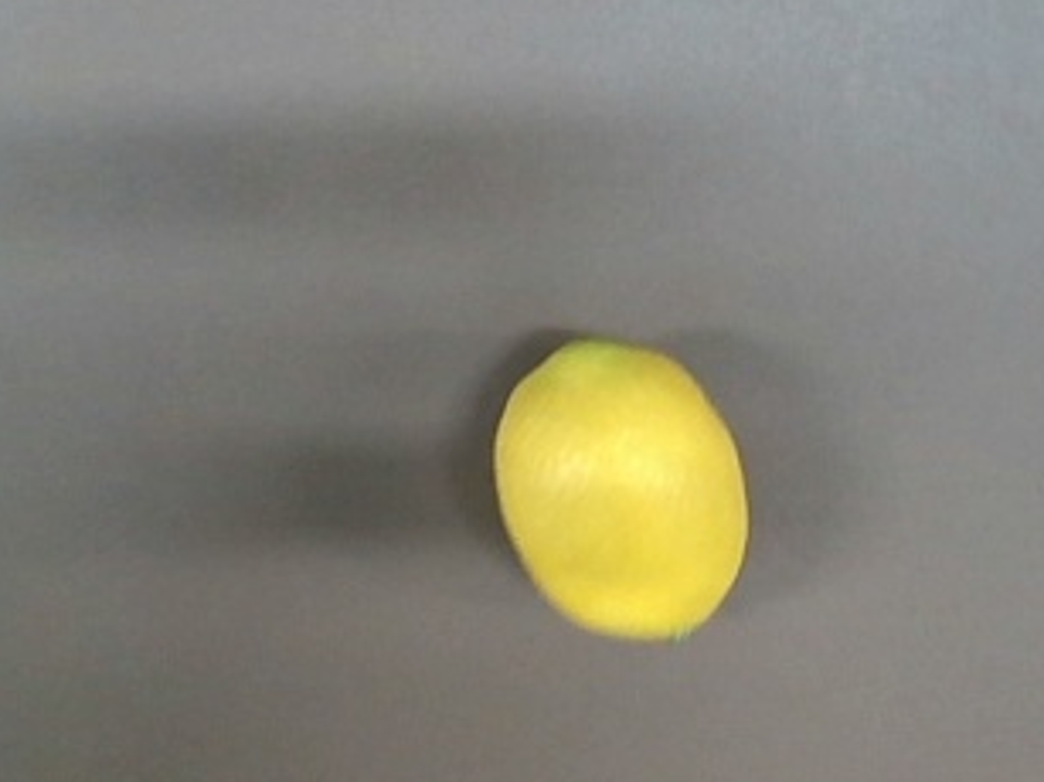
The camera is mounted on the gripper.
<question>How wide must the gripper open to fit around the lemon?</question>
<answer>About 2.4 in</answer>
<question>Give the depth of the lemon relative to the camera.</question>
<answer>About 12.3 in</answer>
